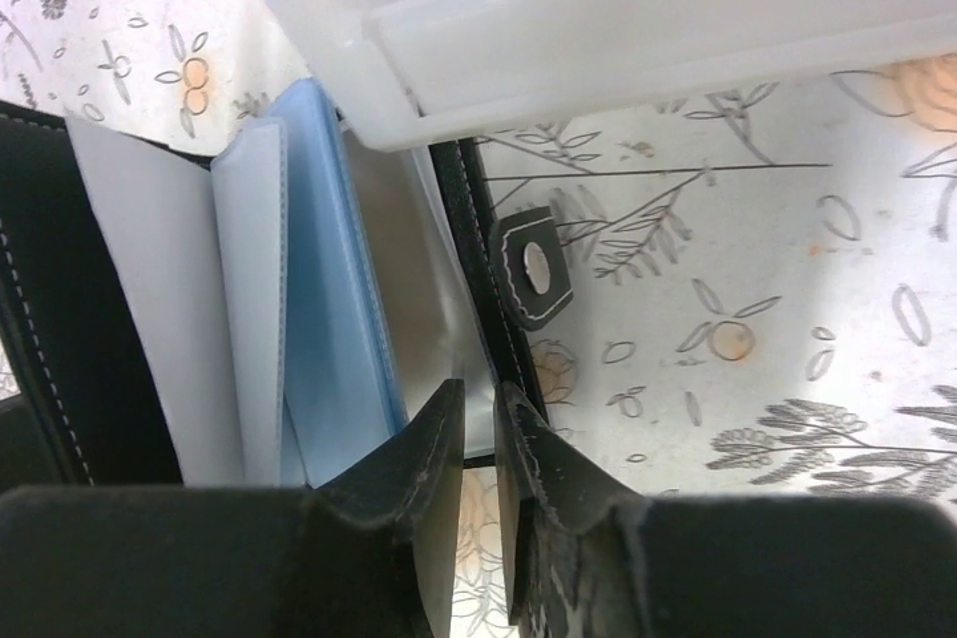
For the fingers to line up with the card holder @ <7, 293>, the hand should shift 3 inches left.
From the lens, the card holder @ <7, 293> is about 4 inches away.
